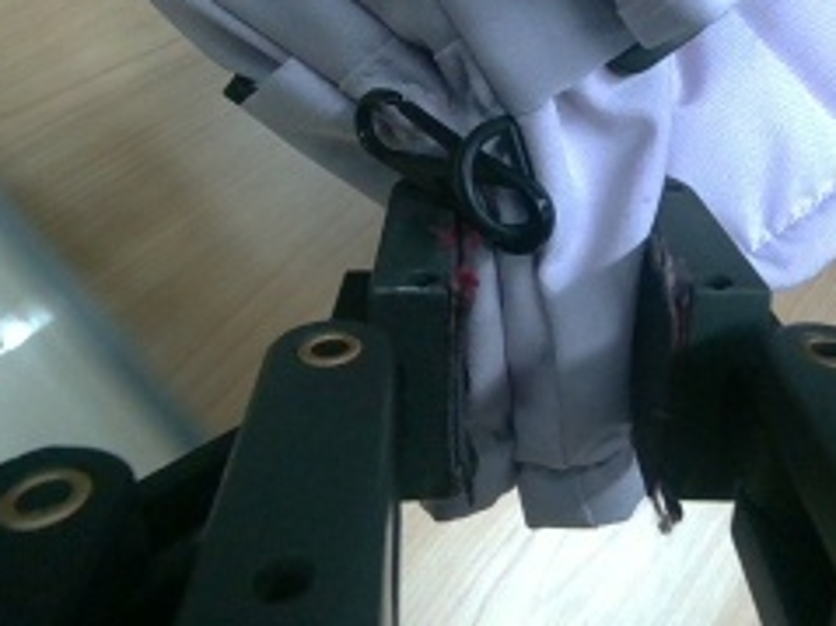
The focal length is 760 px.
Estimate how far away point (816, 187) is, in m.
0.108
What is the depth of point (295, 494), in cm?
5.6
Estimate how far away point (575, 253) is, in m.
0.090
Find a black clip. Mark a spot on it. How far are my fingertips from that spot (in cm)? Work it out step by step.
Where the fingertips would meet: at (530, 257), depth ≈ 11.4 cm
Black clip: at (477, 169), depth ≈ 8.9 cm
Ahead = object depth - fingertip depth = 8.9 - 11.4 = -2.5 cm
Right of the fingertips ≈ -0.8 cm
Down from the fingertips ≈ -1.2 cm
Total distance = sqrt(ahead^2 + right^2 + down^2) = sqrt((-2.5)^2 + (-0.8)^2 + (-1.2)^2) = 2.9 cm
